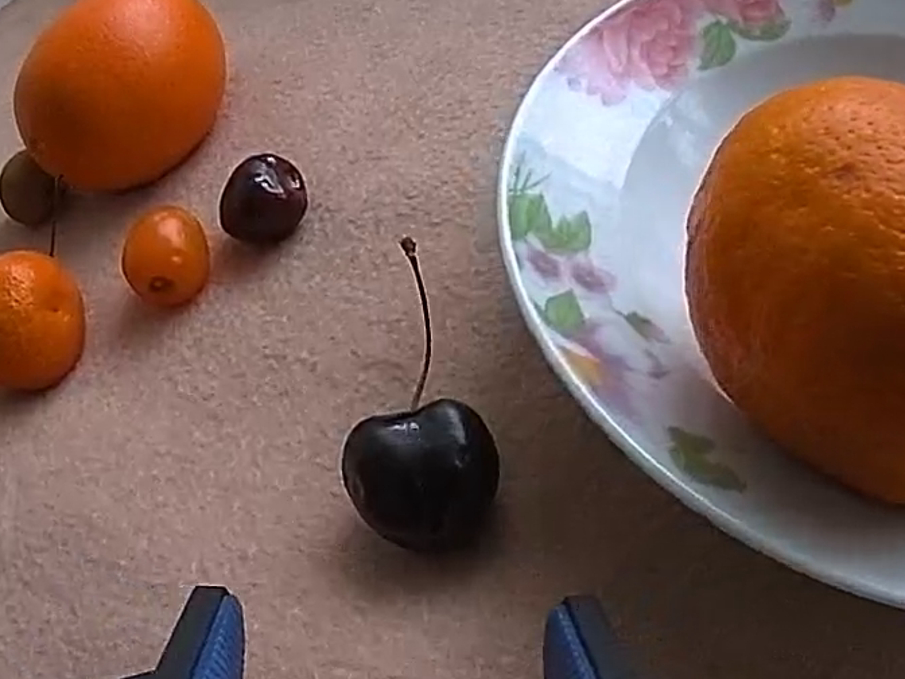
Q1. When painting this scene from back to front, would the big orange @ (898,279) be painted before the dark cherry @ (261,200)?
A1. no

Q2. For the dark cherry @ (261,200) and the big orange @ (898,279) to be equally far from the camera by moving only the dark cherry @ (261,200), should the dark cherry @ (261,200) go away from the camera or toward the camera?
A2. toward the camera

Q3. If this photo were mirrored horizontally, which would appear on the left, the big orange @ (898,279) or the dark cherry @ (261,200)?
A3. the big orange

Q4. In the camera image, the dark cherry @ (261,200) is absent from which side of the big orange @ (898,279): left or right?
A4. right

